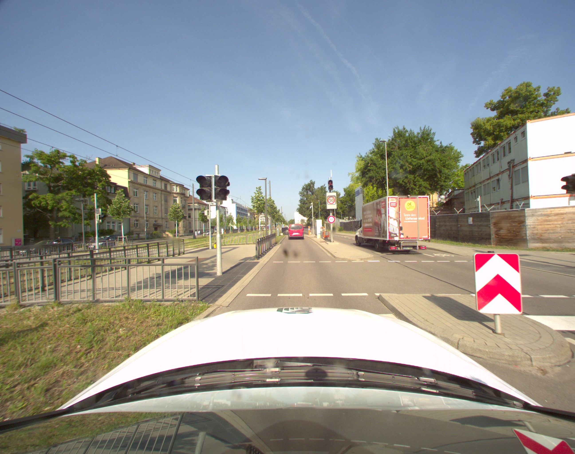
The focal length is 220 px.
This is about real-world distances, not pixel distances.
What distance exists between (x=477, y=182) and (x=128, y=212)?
40.1 meters

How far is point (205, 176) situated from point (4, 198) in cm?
3883

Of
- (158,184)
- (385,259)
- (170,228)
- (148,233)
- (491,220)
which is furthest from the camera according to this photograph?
(170,228)

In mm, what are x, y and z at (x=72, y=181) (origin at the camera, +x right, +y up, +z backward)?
(-33741, 6828, -33197)

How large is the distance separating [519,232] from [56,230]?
2250 inches

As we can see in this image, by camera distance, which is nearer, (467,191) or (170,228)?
(467,191)

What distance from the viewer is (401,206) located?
10.7 metres

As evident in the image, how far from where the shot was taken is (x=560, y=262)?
785 cm

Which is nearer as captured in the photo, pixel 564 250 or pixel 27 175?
pixel 564 250

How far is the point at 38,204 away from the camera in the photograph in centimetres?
2741

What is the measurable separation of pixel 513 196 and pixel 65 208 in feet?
162

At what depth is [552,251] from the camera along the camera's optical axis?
9.58 metres

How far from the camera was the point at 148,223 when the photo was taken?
55.6 m

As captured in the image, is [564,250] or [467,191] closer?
[564,250]

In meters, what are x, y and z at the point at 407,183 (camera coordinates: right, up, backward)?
(16.00, 5.74, -29.66)

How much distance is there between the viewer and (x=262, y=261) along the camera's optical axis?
9283mm

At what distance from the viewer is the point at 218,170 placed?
23.0ft

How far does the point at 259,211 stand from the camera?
2211 cm

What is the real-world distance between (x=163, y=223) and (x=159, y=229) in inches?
96.7

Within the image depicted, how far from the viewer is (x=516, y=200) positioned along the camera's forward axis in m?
17.9

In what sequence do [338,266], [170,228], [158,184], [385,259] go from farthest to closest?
1. [170,228]
2. [158,184]
3. [385,259]
4. [338,266]

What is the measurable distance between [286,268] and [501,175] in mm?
24564

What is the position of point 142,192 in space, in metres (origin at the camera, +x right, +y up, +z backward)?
(-37.28, 8.04, -53.64)
